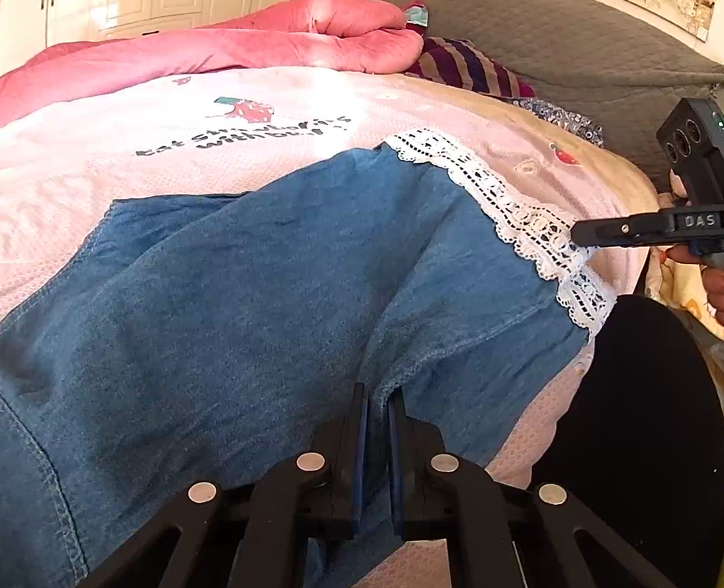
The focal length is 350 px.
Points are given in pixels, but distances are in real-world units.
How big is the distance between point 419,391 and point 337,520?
3.31 inches

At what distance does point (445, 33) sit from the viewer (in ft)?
3.98

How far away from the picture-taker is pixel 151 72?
1.560 ft

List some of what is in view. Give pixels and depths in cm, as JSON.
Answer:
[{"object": "pink strawberry sheet", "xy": [93, 189], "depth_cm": 22.1}]

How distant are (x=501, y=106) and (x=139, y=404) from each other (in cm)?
100.9

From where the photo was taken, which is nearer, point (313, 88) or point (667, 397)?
point (667, 397)

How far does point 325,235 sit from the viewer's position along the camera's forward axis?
18.3 cm

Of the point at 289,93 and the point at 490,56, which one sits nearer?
the point at 289,93

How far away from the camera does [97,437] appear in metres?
0.08

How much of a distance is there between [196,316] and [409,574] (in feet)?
0.43

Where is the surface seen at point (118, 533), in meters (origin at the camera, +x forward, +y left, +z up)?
(0.063, 0.071, -0.067)

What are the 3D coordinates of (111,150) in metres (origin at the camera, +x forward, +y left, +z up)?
(0.275, 0.268, 0.157)

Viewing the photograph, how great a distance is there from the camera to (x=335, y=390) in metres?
0.12

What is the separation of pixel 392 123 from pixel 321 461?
41.7cm

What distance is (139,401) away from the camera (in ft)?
0.31

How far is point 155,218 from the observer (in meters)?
0.15

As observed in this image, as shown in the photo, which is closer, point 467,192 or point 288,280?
point 288,280

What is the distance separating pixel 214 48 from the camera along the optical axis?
0.54 m
